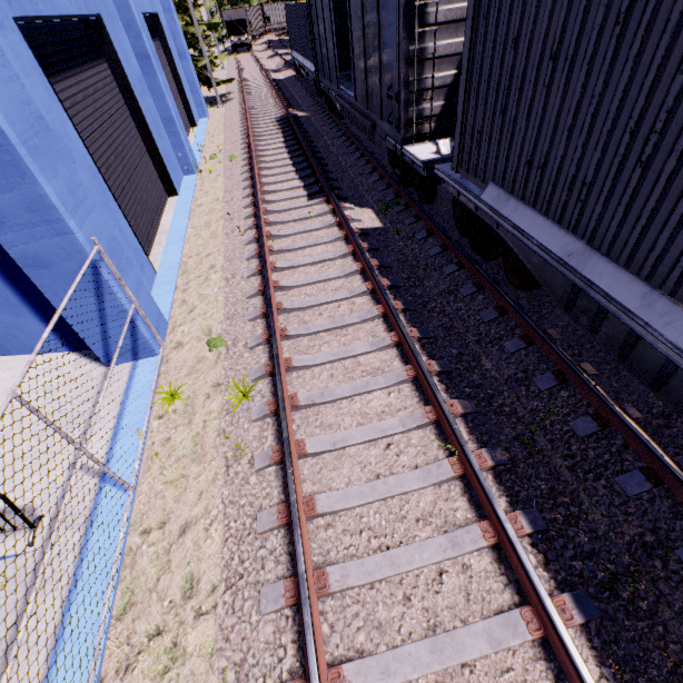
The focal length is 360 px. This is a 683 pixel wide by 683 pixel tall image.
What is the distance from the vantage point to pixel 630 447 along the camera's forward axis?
166 inches

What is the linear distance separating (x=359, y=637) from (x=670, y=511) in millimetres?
3464

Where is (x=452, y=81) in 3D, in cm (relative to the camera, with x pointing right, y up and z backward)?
(243, 569, -776)

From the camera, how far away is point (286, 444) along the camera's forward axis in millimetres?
4474

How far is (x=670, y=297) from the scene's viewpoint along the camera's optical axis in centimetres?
348

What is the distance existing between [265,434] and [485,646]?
3283mm

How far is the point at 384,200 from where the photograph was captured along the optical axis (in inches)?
396

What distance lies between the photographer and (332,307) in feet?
22.4

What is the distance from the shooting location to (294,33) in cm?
2321

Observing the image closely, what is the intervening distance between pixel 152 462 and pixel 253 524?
1.55 metres

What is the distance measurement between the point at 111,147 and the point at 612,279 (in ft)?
34.4

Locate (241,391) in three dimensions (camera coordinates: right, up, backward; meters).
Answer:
(-1.50, -0.75, -5.40)

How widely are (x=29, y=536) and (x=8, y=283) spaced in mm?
3749

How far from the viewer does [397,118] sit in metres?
8.09

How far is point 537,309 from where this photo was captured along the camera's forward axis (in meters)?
6.08

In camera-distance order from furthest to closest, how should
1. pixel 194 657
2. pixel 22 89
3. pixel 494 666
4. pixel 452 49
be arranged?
pixel 452 49 > pixel 22 89 > pixel 194 657 > pixel 494 666

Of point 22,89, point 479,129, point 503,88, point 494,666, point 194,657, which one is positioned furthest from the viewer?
point 479,129

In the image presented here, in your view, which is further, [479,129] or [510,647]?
[479,129]

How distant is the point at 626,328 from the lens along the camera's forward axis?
156 inches

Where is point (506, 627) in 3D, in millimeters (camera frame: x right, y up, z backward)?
(1472, -2549, -3149)

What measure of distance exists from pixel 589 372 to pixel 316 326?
4.25 m

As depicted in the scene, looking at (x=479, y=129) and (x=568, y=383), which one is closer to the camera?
(x=568, y=383)

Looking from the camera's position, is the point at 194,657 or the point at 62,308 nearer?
the point at 194,657
